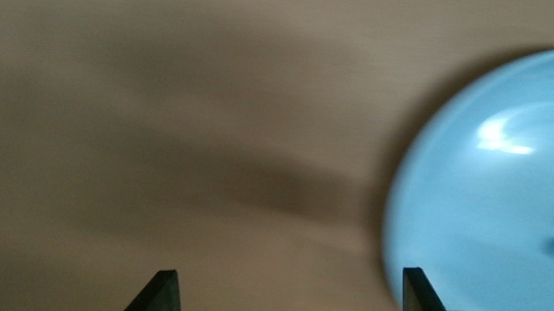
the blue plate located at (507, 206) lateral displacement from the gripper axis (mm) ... 123 to the right
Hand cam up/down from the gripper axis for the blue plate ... up
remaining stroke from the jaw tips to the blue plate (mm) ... 58
